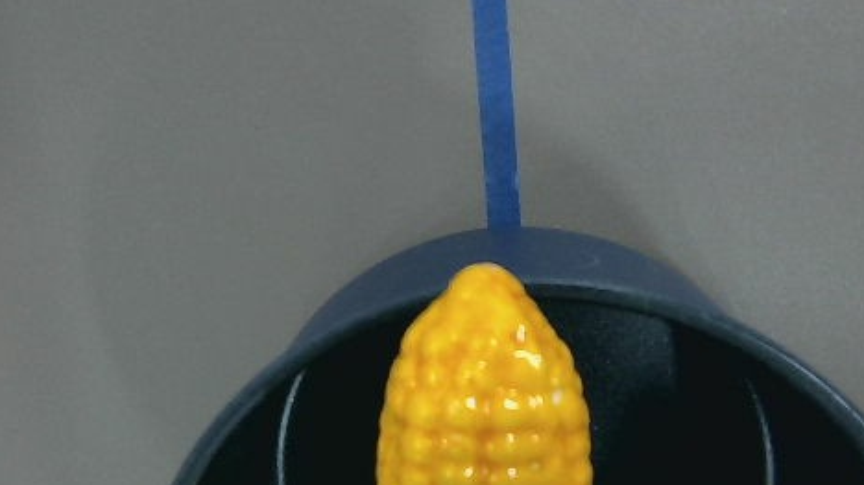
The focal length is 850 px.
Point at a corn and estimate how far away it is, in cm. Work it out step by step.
Location: (482, 439)
Opposite edges: (379, 446), (589, 446)
Span in pixels = 589 - 379 = 210 px
Physical span ≈ 3.6 cm
Depth = focal length × physical span / span in pixels = 850 × 3.6 / 210 = 14.6 cm
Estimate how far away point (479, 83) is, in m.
0.248
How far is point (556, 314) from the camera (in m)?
0.240
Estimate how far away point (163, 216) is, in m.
0.261
